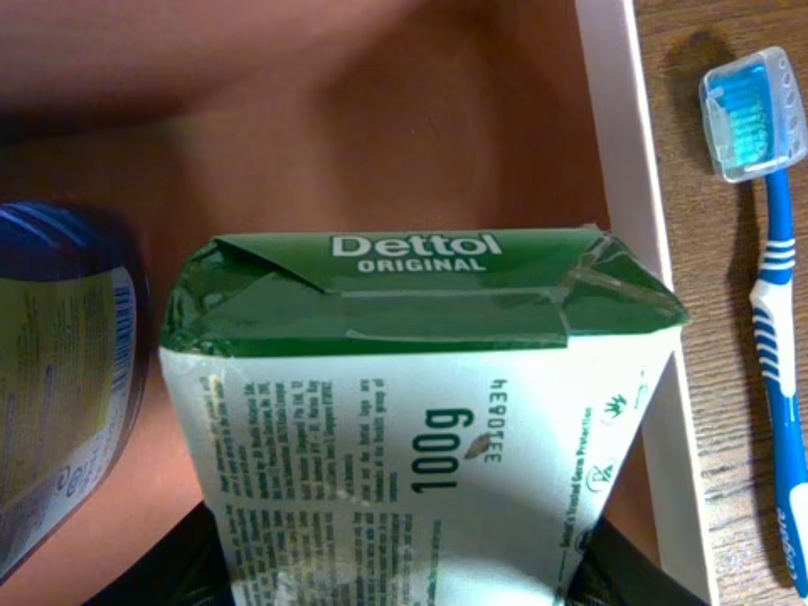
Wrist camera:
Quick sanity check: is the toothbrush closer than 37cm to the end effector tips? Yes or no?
yes
